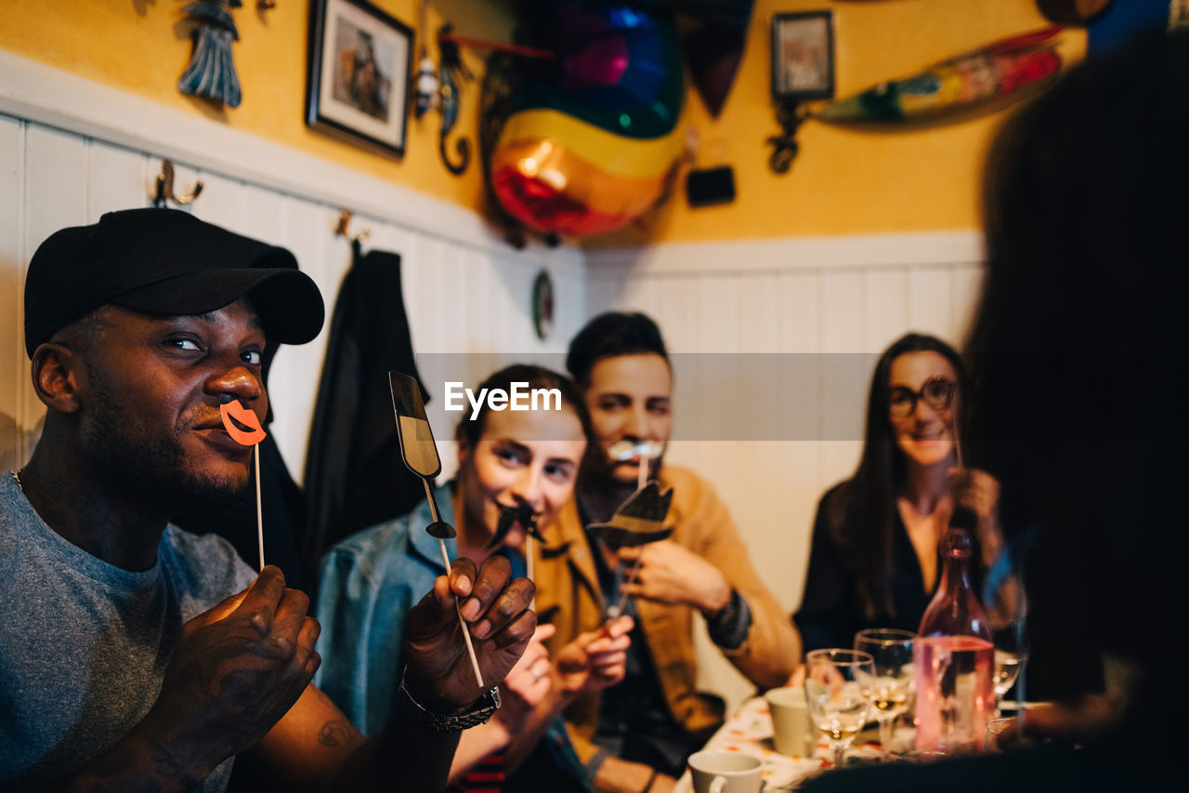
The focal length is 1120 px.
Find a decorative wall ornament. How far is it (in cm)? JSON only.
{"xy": [934, 89], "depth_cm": 222.1}
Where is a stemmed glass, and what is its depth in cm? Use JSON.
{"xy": [1006, 626], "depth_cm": 142.8}
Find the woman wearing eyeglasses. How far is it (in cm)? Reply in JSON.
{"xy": [895, 503], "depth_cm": 181.8}
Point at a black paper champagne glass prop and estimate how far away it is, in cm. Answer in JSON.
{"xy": [425, 469], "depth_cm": 92.5}
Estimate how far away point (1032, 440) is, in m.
0.78
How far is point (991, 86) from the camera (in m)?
2.19
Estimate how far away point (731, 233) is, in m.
2.43
